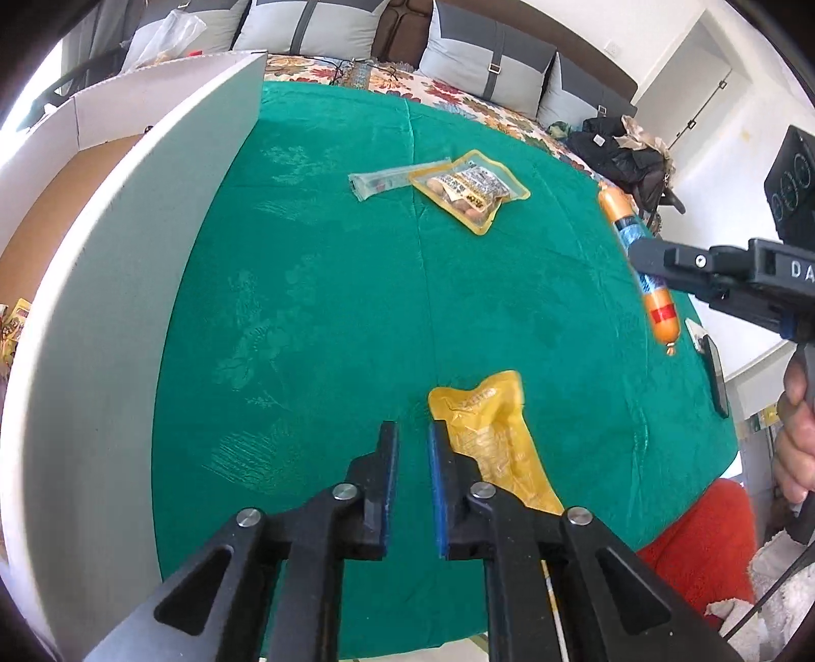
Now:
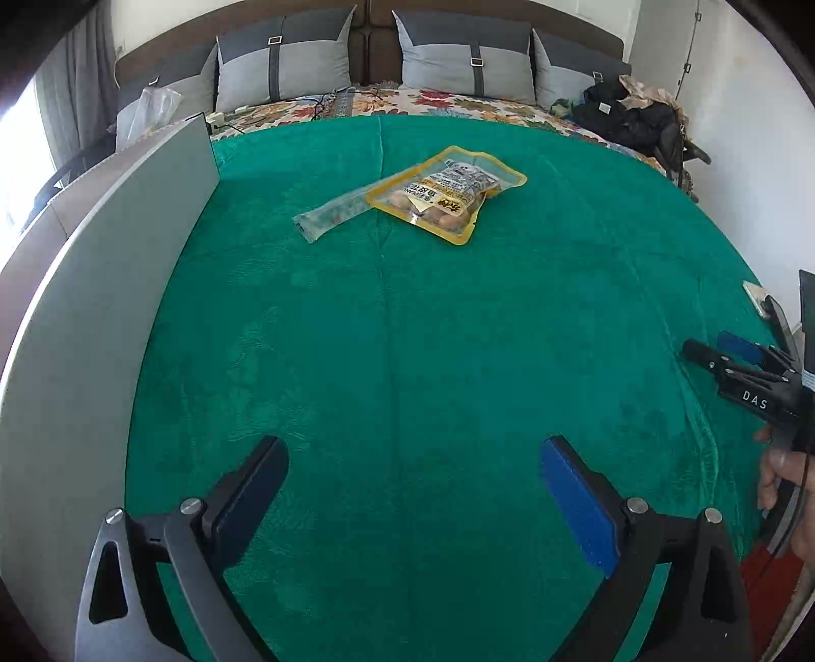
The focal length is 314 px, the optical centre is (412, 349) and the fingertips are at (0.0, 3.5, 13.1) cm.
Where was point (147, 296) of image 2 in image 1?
[196, 210]
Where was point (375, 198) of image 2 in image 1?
[415, 179]
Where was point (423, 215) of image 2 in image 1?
[453, 203]
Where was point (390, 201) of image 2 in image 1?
[428, 184]
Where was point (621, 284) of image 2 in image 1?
[588, 294]
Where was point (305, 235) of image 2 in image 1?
[356, 193]
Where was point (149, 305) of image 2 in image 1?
[196, 219]
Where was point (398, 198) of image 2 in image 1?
[434, 184]
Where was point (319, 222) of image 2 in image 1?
[370, 186]
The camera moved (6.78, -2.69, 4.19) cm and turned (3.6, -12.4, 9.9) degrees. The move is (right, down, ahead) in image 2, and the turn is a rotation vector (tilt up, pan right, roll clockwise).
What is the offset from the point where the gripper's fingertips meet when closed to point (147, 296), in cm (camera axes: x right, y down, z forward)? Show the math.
Match in image 1: (196, 210)
Lens distortion: too large to triangulate
Depth ≈ 17.8 cm
Right of the camera ≈ -20.7 cm
Down from the camera ≈ -4.2 cm
Offset = (right, down, depth) - fingertips = (-20.7, -4.2, 17.8) - (0.0, 3.5, 13.1) = (-20.7, -7.7, 4.7) cm
Between the fingers? no
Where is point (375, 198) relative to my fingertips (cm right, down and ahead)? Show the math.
Match in image 1: (415, 179)
Lens distortion: noticeable, but triangulation still works here
With the camera's turn undone = (415, 179) rotated by (-3.6, 12.4, -9.9) degrees = (455, 197)
Parallax in x = 455 - 375 = 80 px
Pixels from centre = 455 - 412 = 43 px
Depth = (focal length · move right - pixels from centre · move ahead) / parallax = (314 · 6.78 - 43 · 4.19) / 80 = (2128.92 - 180.17) / 80 = 1948.75 / 80 = 24.4 cm
Right of the camera ≈ -3.1 cm
Down from the camera ≈ -12.9 cm
Offset = (right, down, depth) - fingertips = (-3.1, -12.9, 24.4) - (0.0, 3.5, 13.1) = (-3.1, -16.4, 11.3) cm
Between the fingers? no
